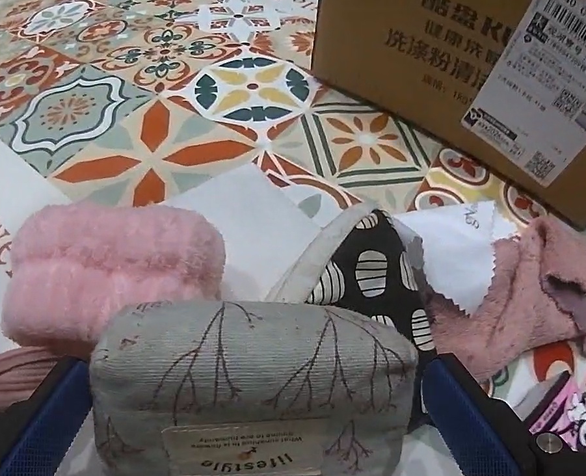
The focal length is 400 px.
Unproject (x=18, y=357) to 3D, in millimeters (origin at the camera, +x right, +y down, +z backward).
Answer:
(-93, 42, -110)

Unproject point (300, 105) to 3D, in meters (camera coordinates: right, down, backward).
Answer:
(0.006, -0.090, -0.262)

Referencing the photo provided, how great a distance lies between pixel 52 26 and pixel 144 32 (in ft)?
0.40

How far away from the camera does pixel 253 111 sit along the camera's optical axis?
252 millimetres

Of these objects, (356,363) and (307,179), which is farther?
(307,179)

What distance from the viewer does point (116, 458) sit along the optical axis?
0.323 feet

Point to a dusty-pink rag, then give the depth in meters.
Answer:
(531,293), 0.164 meters

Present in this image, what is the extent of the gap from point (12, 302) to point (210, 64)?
9.16 inches

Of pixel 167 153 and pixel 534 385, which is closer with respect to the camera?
pixel 534 385

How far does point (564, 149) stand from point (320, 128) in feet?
0.52

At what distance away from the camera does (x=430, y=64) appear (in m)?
0.22

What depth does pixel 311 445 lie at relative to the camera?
10.6cm

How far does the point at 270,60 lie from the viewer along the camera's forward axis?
294mm

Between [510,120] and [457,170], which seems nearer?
[510,120]

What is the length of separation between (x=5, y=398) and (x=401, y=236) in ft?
0.53

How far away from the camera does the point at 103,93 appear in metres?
0.25

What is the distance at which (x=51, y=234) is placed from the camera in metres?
0.12

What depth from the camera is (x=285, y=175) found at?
0.722 ft
